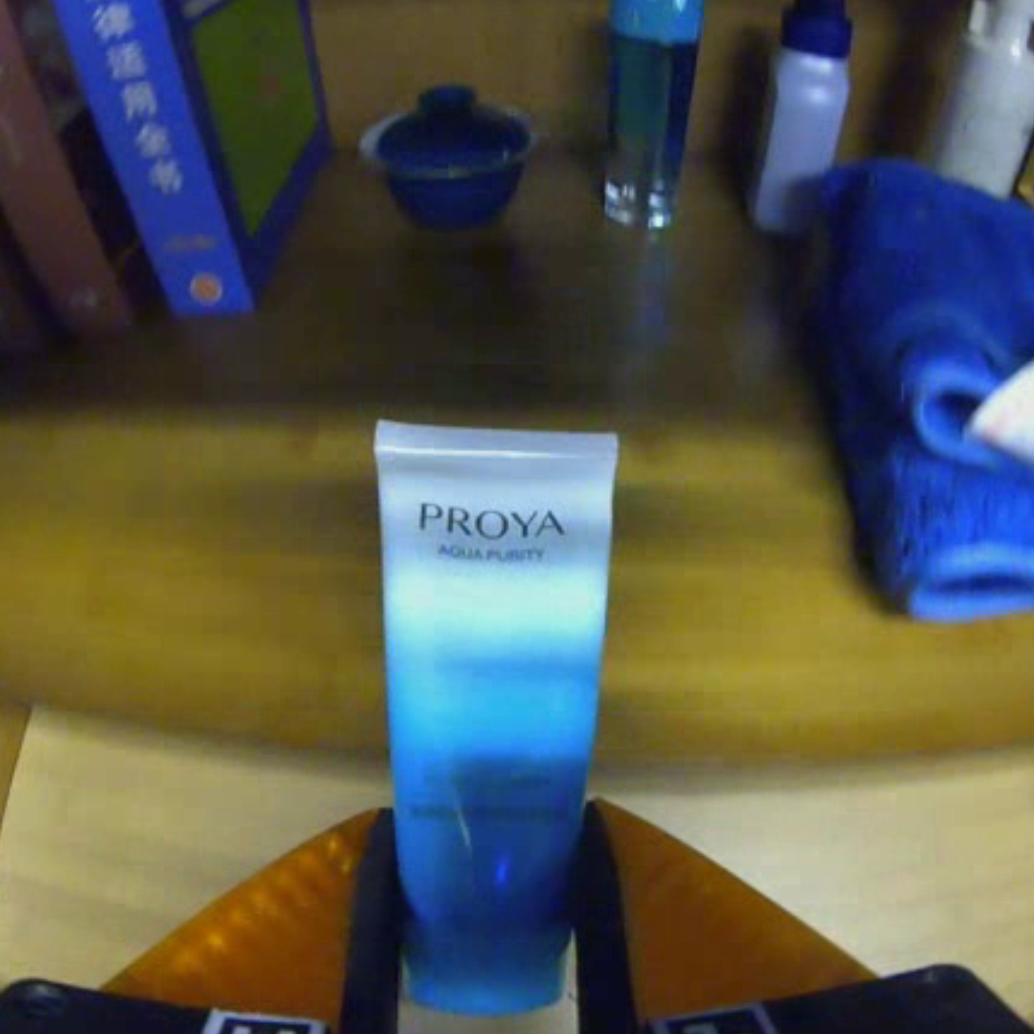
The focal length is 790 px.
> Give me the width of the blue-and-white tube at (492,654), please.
Approx. 3 cm
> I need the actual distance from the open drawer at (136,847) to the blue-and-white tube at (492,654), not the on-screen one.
Approx. 26 cm
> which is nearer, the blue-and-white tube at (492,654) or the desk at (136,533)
The blue-and-white tube
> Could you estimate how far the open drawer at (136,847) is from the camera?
Approx. 27 cm
